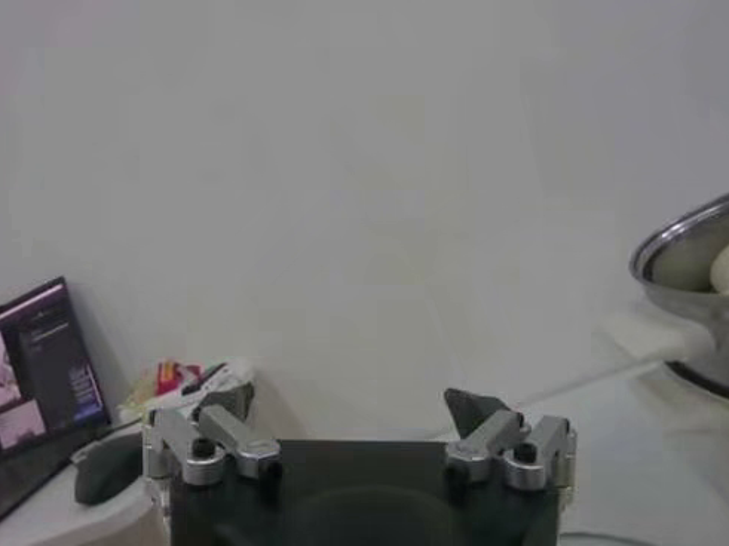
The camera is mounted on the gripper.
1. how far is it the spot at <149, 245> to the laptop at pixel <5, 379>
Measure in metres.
~0.345 m
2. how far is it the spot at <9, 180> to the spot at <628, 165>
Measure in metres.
~0.907 m
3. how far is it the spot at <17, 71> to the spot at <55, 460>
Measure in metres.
~0.584 m
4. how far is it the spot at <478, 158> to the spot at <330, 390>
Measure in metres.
~0.393 m
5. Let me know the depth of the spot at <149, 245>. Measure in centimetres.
~72.9 cm
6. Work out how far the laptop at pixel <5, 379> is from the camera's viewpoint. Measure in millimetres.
~764 mm
